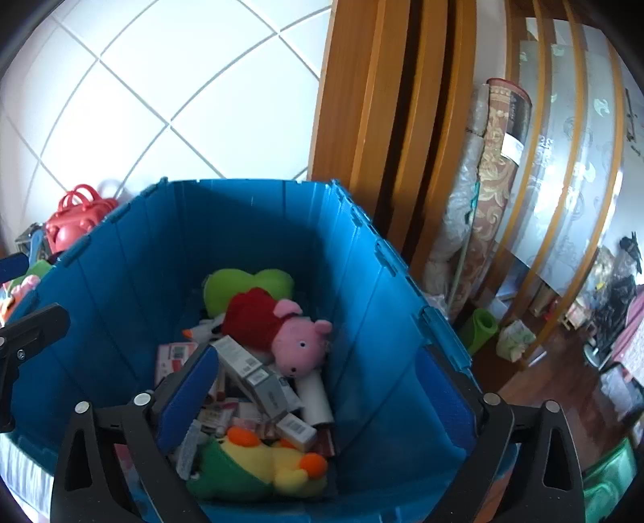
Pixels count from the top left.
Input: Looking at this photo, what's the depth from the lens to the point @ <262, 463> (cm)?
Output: 23.0 centimetres.
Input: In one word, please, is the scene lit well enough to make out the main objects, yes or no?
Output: Yes
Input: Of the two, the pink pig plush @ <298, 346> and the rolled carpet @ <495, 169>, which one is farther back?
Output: The rolled carpet.
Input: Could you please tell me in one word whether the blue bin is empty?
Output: No
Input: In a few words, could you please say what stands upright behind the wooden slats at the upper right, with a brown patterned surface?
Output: A rolled-up carpet
